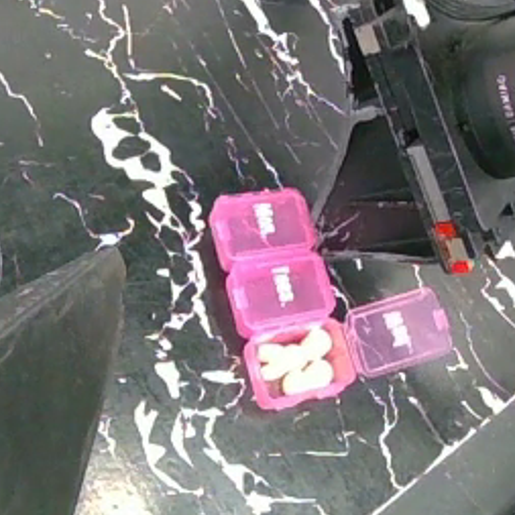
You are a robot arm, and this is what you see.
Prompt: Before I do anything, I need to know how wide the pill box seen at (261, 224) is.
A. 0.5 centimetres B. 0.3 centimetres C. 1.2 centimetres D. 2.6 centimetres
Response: D

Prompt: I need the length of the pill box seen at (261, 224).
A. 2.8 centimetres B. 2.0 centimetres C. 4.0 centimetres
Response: C

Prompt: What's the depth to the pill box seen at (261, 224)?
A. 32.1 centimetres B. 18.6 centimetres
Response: A

